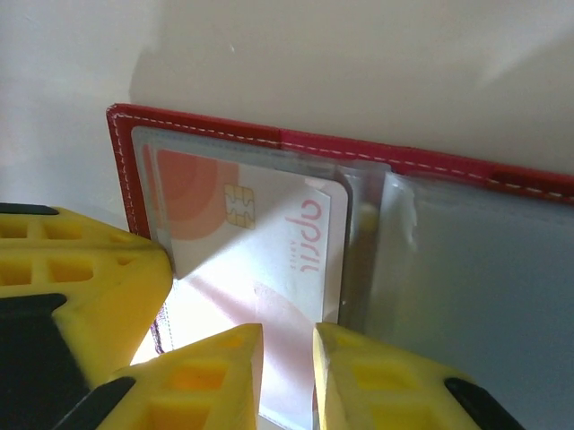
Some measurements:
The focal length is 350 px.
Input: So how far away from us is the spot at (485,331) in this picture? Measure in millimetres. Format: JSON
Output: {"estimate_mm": 74}
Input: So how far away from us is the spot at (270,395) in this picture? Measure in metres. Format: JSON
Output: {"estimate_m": 0.120}
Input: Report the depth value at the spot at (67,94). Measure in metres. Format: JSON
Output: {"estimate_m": 0.118}
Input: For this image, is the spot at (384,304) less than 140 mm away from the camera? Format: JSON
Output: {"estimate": true}
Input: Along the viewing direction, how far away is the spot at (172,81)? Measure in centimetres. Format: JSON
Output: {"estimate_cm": 9.3}
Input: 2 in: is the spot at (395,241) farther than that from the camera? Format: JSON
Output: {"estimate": true}
